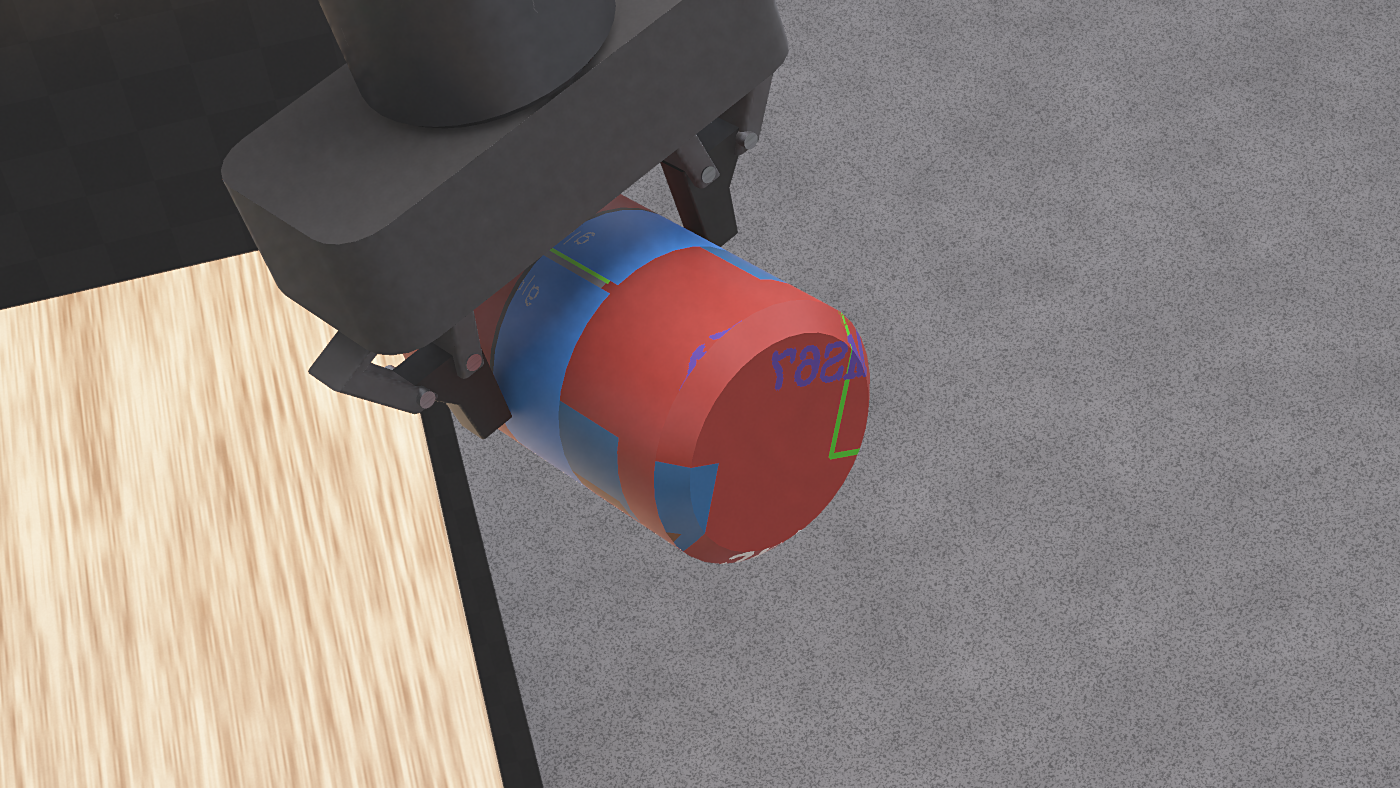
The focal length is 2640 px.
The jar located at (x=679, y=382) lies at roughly 0.6 meters from the camera.
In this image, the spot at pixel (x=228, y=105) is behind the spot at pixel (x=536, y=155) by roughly 0.6 meters.
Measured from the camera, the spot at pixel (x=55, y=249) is 1.3 meters away.
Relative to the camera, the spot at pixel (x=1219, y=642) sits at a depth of 1.7 meters.
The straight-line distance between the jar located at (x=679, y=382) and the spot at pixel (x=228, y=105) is 0.7 meters.
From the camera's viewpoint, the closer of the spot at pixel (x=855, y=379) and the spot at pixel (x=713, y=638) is the spot at pixel (x=855, y=379).
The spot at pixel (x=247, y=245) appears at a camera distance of 1.3 meters.
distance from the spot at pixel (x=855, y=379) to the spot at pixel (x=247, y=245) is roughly 0.7 meters
